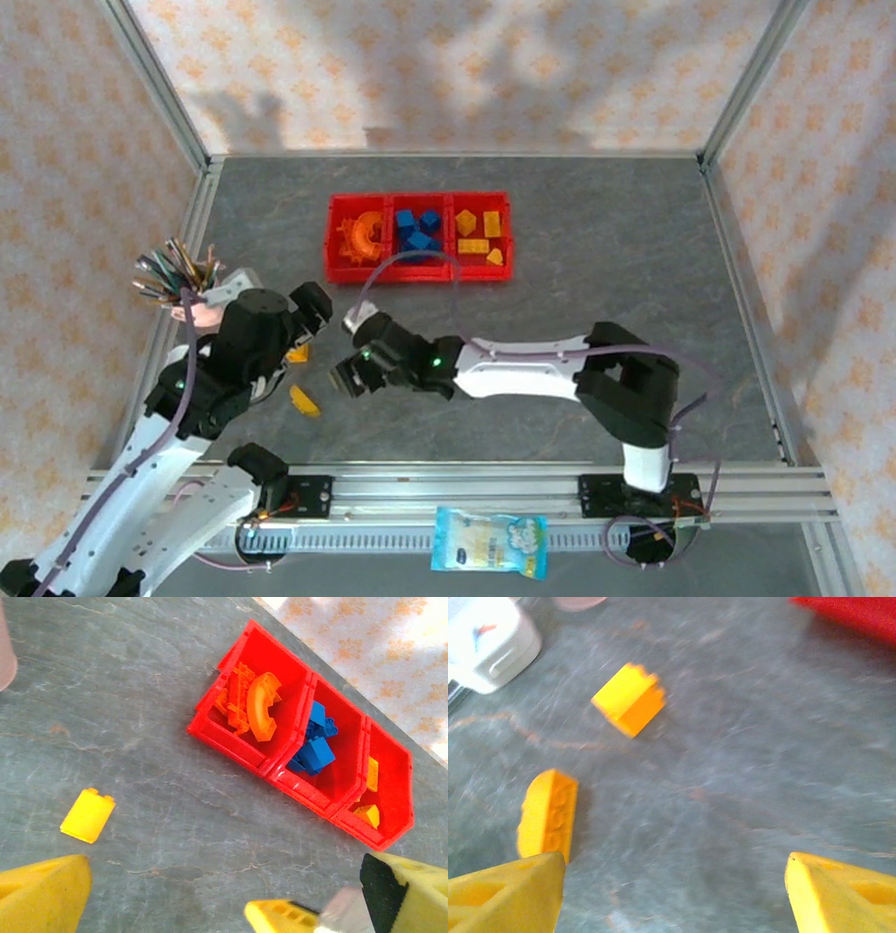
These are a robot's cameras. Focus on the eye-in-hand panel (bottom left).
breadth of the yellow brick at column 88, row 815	0.032 metres
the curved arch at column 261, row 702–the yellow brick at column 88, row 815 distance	0.245 metres
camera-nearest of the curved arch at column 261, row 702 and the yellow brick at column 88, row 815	the yellow brick
